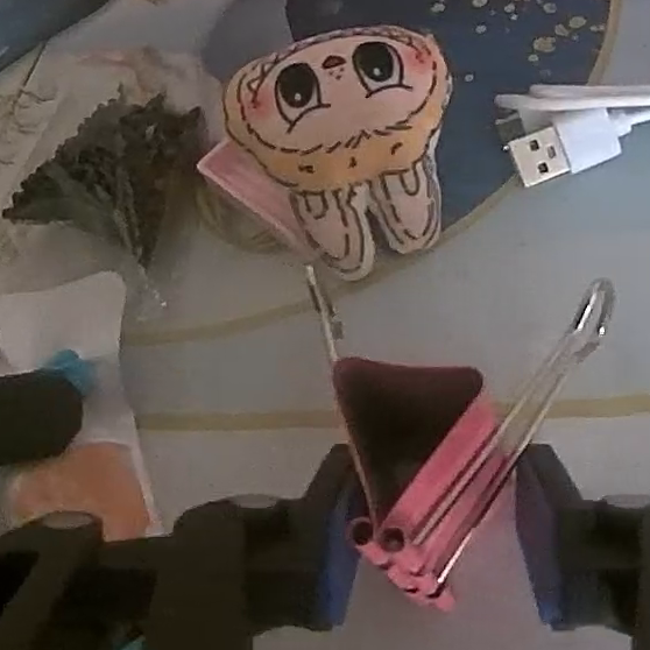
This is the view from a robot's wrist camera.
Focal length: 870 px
The depth at the white printed packet at (x=64, y=330) is 8 in.
The depth of the plush doll at (x=343, y=114) is 7 in.
